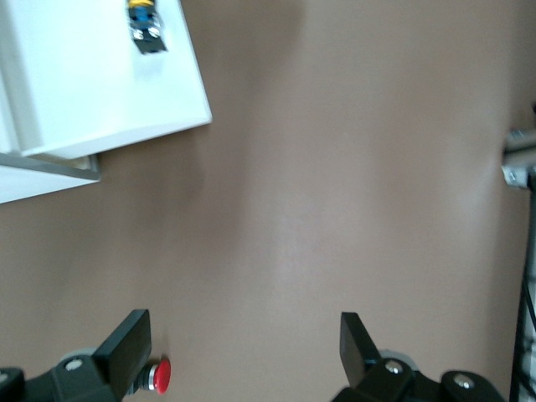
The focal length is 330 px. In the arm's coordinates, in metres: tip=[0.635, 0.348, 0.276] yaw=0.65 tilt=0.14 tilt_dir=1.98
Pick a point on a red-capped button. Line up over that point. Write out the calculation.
Red-capped button: at (158, 375)
Spot straight below the gripper: (253, 251)
Error right in the image ≈ -0.121 m
Error up in the image ≈ -0.151 m
Image right, in the arm's axes = (cos(yaw), sin(yaw)) = (cos(0.65), sin(0.65)) = (0.796, 0.605)
Image up, in the arm's axes = (-sin(yaw), cos(yaw)) = (-0.605, 0.796)
Move = error right × image right + error up × image up = -0.121 × (0.796, 0.605) + (-0.151) × (-0.605, 0.796) = (-0.005, -0.193) m
Goal = tip + move = (0.635, 0.348) + (-0.005, -0.193) = (0.630, 0.155) m
Distance to move = √((-0.005)² + (-0.193)²) = 0.193 m
Lined up before the move (within 0.02 m)? 0.193 ≥ 0.02, so no
